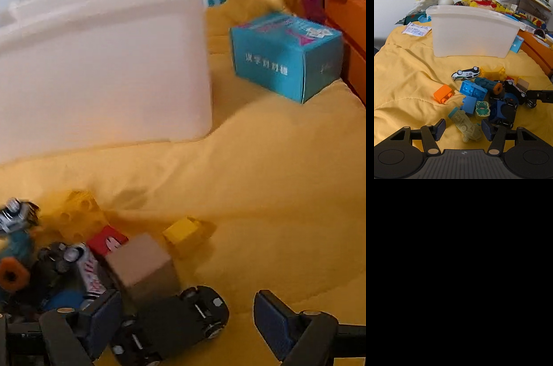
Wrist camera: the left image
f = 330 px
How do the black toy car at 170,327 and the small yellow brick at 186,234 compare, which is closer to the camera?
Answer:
The black toy car is closer.
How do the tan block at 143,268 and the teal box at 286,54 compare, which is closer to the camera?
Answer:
The tan block is closer.
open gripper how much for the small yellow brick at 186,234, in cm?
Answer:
2.2 cm
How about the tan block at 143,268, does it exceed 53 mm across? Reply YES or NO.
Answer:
NO
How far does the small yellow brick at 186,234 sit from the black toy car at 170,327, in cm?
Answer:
I get 6.1 cm.
